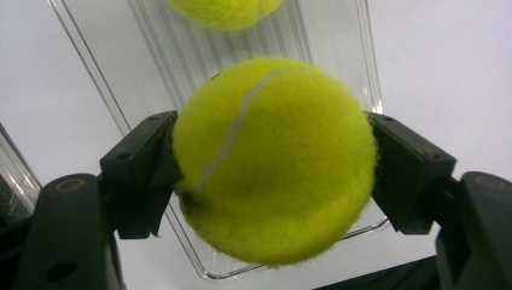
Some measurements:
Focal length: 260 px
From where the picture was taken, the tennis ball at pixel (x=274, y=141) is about 8 centimeters away.
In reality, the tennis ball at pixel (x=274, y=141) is 6 centimeters wide.
